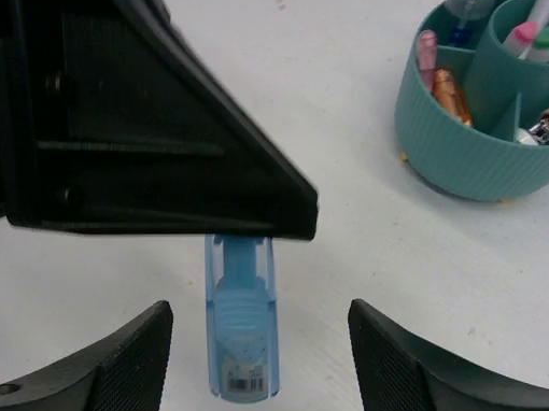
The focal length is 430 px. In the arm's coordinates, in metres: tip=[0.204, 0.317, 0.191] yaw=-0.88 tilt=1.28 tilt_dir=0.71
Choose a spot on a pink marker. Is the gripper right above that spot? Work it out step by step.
Pink marker: pixel (520, 40)
Going straight down, the gripper lands at: (260, 302)
Gap right in the picture: about 0.148 m
Gap up in the picture: about 0.170 m
Picture right, in the arm's axes = (cos(yaw), sin(yaw)) = (cos(-0.88), sin(-0.88)) = (0.637, -0.771)
Picture up, in the arm's axes = (-sin(yaw), cos(yaw)) = (0.771, 0.637)
Move = gap right * picture right + gap up * picture up = 0.148 * (0.637, -0.771) + 0.170 * (0.771, 0.637) = (0.225, -0.006) m
Goal = tip + move = (0.204, 0.317) + (0.225, -0.006) = (0.429, 0.311) m
Distance to move = sqrt(0.225^2 + (-0.006)^2) = 0.225 m
Lined up (within 0.02 m)? 0.225 >= 0.02, so no
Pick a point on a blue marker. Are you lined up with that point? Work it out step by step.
Blue marker: pixel (240, 277)
Going straight down, the gripper lands at: (260, 302)
Gap right in the picture: about -0.006 m
Gap up in the picture: about 0.007 m
Picture right, in the arm's axes = (cos(yaw), sin(yaw)) = (cos(-0.88), sin(-0.88)) = (0.637, -0.771)
Picture up, in the arm's axes = (-sin(yaw), cos(yaw)) = (0.771, 0.637)
Move = gap right * picture right + gap up * picture up = -0.006 * (0.637, -0.771) + 0.007 * (0.771, 0.637) = (0.002, 0.009) m
Goal = tip + move = (0.204, 0.317) + (0.002, 0.009) = (0.206, 0.326) m
Distance to move = sqrt(0.002^2 + 0.009^2) = 0.009 m
Lined up (within 0.02 m)? 0.009 < 0.02, so yes
